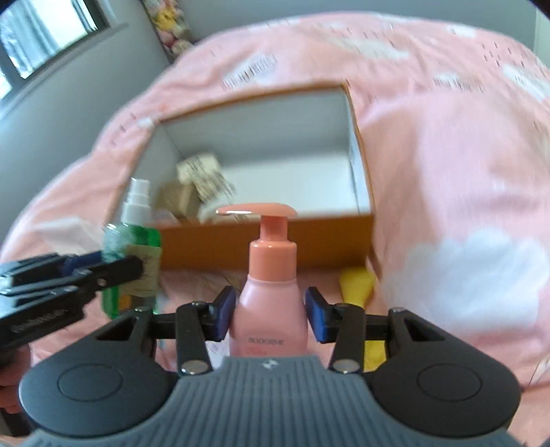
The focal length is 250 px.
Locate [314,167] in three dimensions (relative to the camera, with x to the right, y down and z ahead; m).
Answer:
(0.065, -0.094, 0.356)

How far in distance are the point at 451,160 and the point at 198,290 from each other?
313 millimetres

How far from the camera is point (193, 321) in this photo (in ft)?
0.274

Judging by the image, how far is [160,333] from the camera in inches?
3.28

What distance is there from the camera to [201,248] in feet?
0.892

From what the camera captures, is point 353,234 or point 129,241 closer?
point 129,241

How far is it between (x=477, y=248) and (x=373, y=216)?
0.092m

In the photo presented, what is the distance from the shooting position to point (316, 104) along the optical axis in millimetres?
325

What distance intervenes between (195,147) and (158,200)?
124 mm

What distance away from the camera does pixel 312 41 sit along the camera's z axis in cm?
50.5

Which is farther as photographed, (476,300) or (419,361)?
(476,300)

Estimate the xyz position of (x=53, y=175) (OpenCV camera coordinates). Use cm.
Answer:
(-118.0, -31.5, 101.7)

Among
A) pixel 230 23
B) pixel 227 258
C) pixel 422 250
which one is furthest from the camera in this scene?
pixel 230 23

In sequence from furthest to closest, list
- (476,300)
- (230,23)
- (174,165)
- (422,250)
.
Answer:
(230,23), (174,165), (422,250), (476,300)

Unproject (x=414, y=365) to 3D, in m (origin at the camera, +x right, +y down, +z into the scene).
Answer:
(0.037, 0.034, 0.052)

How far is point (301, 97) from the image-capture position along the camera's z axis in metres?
0.318

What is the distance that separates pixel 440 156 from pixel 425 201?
1.96 inches

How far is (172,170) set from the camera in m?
0.403

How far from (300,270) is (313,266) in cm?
1.7

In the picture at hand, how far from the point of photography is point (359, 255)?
24.9 cm

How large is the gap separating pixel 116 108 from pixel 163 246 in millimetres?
1662

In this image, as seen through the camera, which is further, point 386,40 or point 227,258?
point 386,40

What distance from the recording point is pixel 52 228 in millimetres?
282
